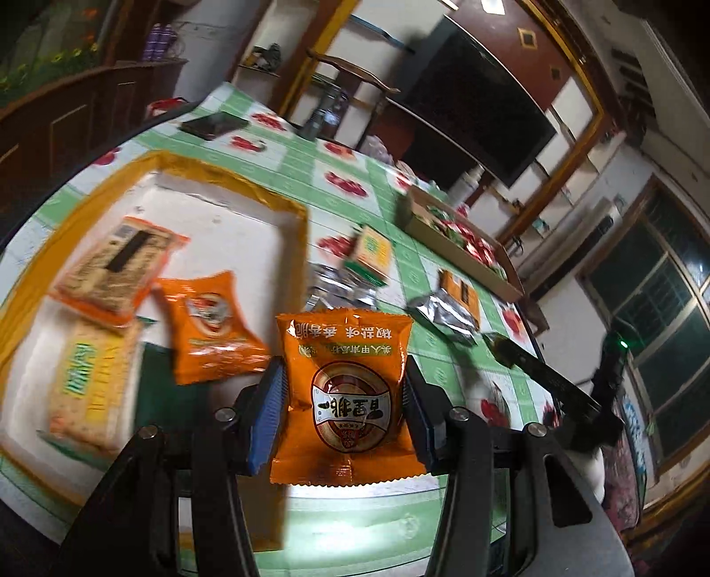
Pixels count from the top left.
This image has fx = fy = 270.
(1) Please tell me the depth of the yellow-rimmed white tray at pixel [213, 182] as seen from the camera.
A: 250 mm
B: 1951 mm
C: 496 mm
D: 983 mm
Solution: A
(2) What depth does the camera see the orange snack packet at pixel [344, 390] at?
A: 56 mm
B: 106 mm
Solution: B
(3) depth of the orange cracker pack at pixel [113, 270]
A: 80 mm
B: 30 mm
C: 129 mm
D: 49 mm
Solution: C
(4) Estimate how far from the lens the spot at [302, 464] is.
A: 188 mm
B: 89 mm
C: 396 mm
D: 42 mm
Solution: B
(5) What's the z-distance of the spot at [319, 414] from the camera?
A: 101 mm
B: 69 mm
Solution: A
(6) How far is the spot at [330, 421] from me, looking through this camera?
A: 100 mm
B: 462 mm
C: 215 mm
D: 47 mm
Solution: A
(7) is the spot at [379, 445] nearer to camera compared to the spot at [492, 141]
A: Yes
B: No
Solution: A
